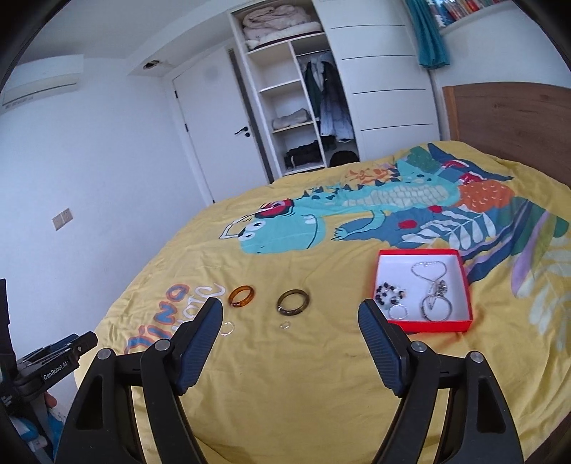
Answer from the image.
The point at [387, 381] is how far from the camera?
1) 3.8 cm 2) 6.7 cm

2) 6.7 cm

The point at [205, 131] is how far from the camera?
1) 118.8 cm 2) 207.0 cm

2) 207.0 cm

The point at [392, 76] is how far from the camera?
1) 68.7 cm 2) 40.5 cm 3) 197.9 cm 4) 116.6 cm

4) 116.6 cm

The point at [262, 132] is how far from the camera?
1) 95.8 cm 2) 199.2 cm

2) 199.2 cm

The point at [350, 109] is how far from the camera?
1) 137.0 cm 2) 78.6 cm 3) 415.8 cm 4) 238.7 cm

1) 137.0 cm

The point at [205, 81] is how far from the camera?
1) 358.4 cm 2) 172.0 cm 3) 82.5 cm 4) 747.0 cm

2) 172.0 cm

